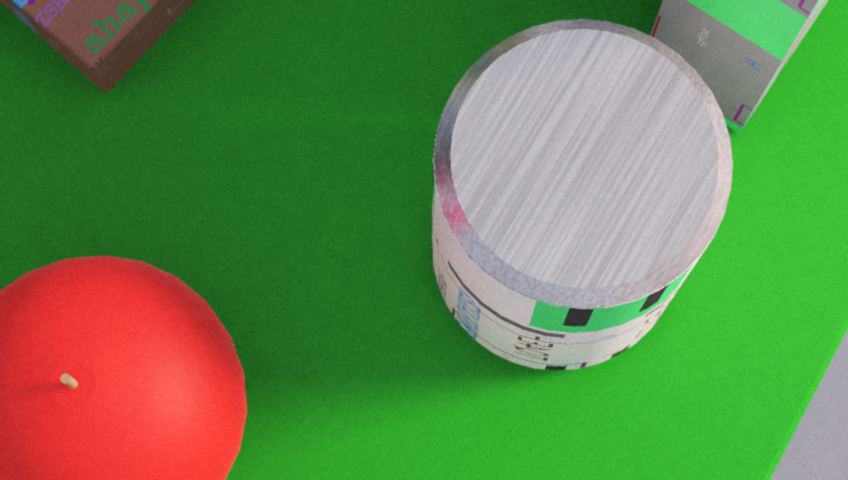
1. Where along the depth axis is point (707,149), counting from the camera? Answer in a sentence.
Looking through the camera, point (707,149) is about 466 mm away.
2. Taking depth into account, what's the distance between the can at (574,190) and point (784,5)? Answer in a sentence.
From the can at (574,190) to point (784,5) it is 73 mm.
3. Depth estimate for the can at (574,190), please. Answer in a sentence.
The estimated depth of the can at (574,190) from the camera is 464 mm.
